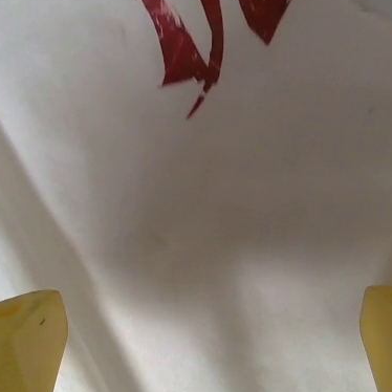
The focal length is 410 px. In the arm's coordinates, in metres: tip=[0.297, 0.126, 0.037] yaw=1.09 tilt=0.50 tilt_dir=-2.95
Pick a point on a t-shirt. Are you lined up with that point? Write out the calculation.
T-shirt: at (206, 216)
Going straight down, the gripper lands at: (240, 271)
Gap right in the picture ≈ -0.010 m
Gap up in the picture ≈ 0.015 m
Picture right, in the arm's axes = (cos(yaw), sin(yaw)) = (cos(1.09), sin(1.09)) = (0.462, 0.887)
Picture up, in the arm's axes = (-sin(yaw), cos(yaw)) = (-0.887, 0.462)
Move = gap right * picture right + gap up * picture up = -0.010 * (0.462, 0.887) + 0.015 * (-0.887, 0.462) = (-0.018, -0.002) m
New position = tip + move = (0.297, 0.126) + (-0.018, -0.002) = (0.279, 0.124) m
Distance to move = sqrt((-0.018)^2 + (-0.002)^2) = 0.018 m
Lined up (within 0.02 m)? 0.018 < 0.02, so yes
